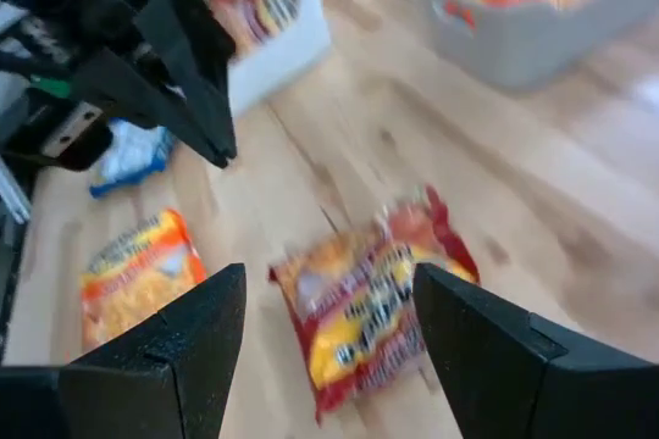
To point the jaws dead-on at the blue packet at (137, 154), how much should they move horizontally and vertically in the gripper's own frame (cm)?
21.1 to the left / 4.3 down
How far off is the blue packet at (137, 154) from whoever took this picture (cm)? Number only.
48.2
